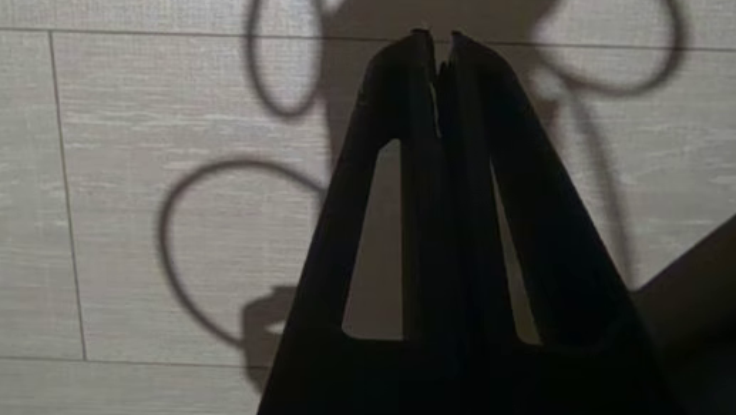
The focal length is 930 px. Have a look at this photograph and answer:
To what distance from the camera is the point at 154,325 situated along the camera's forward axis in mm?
520

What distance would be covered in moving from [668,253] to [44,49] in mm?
337

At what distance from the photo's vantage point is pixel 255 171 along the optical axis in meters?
0.474

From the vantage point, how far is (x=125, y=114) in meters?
0.460

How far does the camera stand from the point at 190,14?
435mm

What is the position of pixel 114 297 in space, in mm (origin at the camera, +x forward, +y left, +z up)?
(511, 139, -48)

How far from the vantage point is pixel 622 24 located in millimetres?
438

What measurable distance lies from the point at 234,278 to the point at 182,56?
12.7cm

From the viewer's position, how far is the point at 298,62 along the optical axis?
1.465ft

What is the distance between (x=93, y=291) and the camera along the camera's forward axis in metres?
0.510

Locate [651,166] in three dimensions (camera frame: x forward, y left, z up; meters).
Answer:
(0.473, -0.144, 0.022)

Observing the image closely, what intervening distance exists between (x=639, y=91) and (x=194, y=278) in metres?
0.252

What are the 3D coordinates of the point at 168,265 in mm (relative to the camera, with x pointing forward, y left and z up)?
(501, 107, -31)

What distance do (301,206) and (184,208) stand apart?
61 mm

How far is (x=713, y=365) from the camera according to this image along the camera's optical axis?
49.7cm

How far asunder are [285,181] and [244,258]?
5.1 centimetres

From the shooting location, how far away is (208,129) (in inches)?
18.23

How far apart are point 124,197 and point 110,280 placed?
52mm
